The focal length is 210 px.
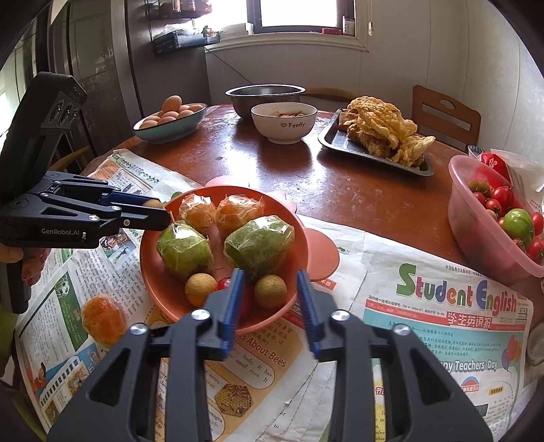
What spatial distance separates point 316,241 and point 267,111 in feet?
1.020

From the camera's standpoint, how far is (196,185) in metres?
0.253

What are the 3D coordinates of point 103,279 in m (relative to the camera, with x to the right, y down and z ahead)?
(-0.172, 0.057, 0.160)

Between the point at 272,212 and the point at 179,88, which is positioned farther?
the point at 179,88

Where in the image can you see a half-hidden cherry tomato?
(224,283)

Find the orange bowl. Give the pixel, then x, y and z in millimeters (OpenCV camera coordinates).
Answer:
(149,268), at (-99, 36, 149)

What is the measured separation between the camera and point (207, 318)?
7.5cm

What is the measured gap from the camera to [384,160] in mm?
264

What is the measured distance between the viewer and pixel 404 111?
836 mm

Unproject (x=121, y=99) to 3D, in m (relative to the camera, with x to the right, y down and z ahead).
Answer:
(-0.585, -0.495, 0.555)

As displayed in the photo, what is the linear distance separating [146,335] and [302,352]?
10.2 cm

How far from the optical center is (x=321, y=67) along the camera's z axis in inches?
33.39

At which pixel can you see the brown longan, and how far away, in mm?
(270,290), 128 mm

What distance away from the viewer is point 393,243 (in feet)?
0.580

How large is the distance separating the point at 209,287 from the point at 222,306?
52 mm

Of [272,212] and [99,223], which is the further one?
[272,212]

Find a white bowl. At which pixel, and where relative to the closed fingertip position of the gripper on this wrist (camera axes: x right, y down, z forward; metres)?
(284, 123), offset (0.022, -0.189, 0.162)

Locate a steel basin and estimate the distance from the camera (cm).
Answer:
(265, 95), 35.9 cm

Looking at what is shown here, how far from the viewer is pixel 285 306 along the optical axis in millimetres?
122

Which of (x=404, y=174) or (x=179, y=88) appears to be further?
(x=179, y=88)

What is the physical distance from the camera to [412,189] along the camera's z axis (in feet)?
0.813

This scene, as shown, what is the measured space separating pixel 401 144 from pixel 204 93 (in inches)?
45.06
